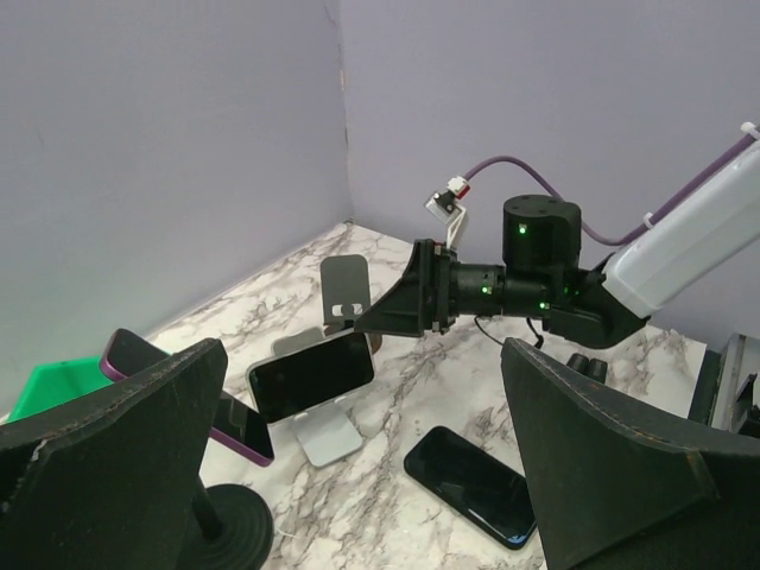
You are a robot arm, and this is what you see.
Q: Which way is the phone located at column 463, row 475 from the gripper, left or right?
(A) right (B) left
A: (A)
Q: how much left or right till im lined up with the stand located at column 230, row 527
(A) left 14.6 centimetres (B) right 14.6 centimetres
A: (A)
Q: How far should I advance the hand so its fingertips are level with the phone located at column 463, row 475?
(A) 1.4 centimetres (B) 2.7 centimetres (C) 9.1 centimetres (D) 4.9 centimetres
A: (C)
